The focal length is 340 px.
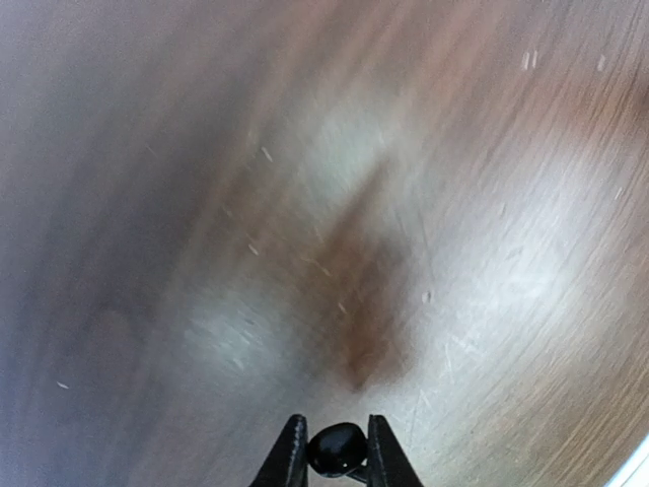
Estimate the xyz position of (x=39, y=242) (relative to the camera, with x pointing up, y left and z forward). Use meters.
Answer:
(0.006, 0.162, 0.140)

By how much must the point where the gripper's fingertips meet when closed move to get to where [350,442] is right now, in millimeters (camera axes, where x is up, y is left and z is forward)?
(0, -4, -7)

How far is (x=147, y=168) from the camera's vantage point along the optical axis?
130 millimetres

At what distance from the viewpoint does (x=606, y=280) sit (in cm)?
11.5

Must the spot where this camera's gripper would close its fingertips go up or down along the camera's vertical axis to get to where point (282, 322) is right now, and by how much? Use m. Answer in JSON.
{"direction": "up", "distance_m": 0.027}

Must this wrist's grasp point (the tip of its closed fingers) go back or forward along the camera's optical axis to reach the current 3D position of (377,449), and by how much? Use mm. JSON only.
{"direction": "back", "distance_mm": 21}

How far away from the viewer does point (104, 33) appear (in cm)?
12.7

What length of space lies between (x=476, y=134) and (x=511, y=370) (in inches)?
3.76

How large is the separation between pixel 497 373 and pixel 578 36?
0.515 ft

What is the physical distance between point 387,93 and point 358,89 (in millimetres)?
11

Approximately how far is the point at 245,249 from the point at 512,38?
0.142 m

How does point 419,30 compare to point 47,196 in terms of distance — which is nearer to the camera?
point 419,30

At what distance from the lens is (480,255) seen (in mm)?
120

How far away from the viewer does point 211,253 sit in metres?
0.130

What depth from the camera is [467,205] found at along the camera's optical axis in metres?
0.119

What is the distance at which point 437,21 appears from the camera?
0.374ft

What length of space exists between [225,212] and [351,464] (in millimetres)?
99

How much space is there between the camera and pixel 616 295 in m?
0.115

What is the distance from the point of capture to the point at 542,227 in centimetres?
11.7

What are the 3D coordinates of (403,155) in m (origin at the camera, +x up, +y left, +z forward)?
(0.036, -0.026, 0.120)

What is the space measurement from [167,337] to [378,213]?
10.3cm

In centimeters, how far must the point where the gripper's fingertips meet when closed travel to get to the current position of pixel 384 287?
5.5

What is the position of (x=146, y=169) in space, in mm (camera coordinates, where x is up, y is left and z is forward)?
(36, 81, 130)

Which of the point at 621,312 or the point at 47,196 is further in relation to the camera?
the point at 47,196
